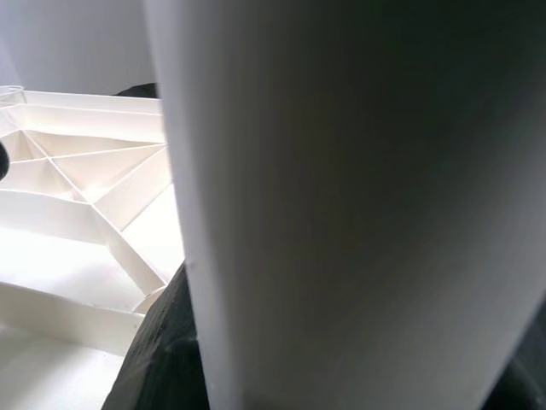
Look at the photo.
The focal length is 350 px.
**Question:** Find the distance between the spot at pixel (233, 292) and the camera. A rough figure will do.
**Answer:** 0.06 m

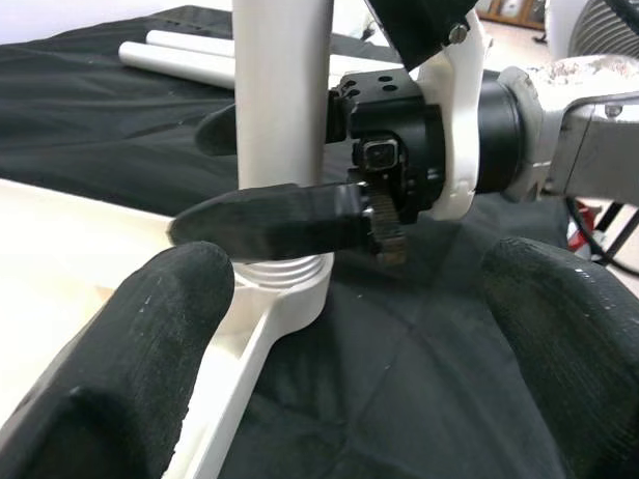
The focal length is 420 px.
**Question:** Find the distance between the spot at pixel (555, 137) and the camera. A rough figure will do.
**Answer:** 0.16 m

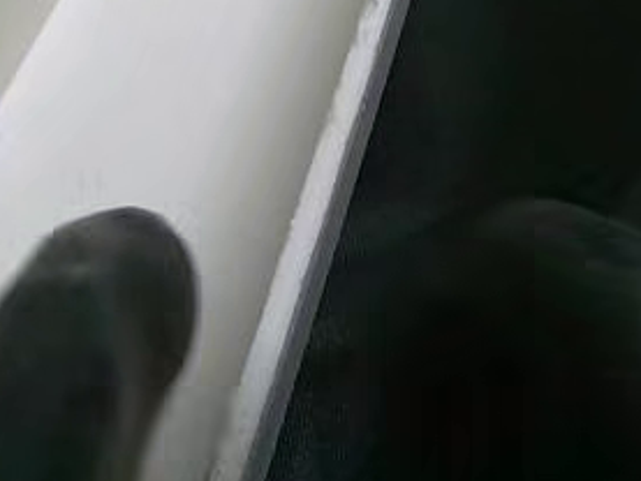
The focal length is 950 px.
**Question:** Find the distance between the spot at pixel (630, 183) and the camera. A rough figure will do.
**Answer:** 0.13 m

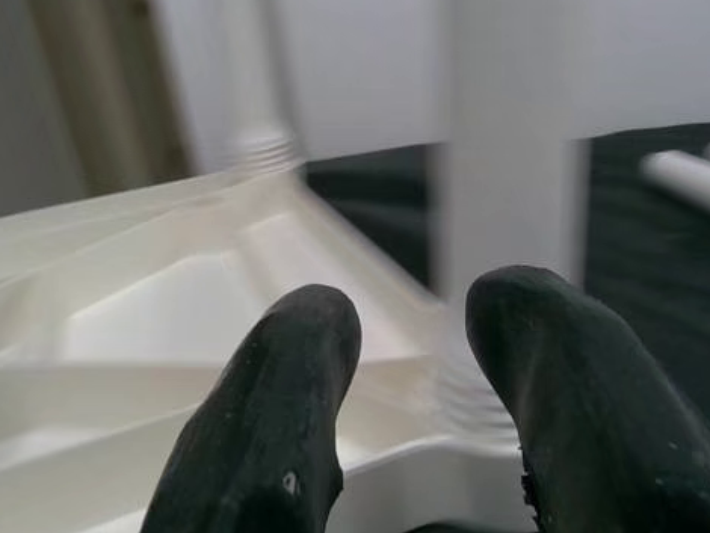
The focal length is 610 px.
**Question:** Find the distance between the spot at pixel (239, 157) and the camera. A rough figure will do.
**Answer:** 0.44 m

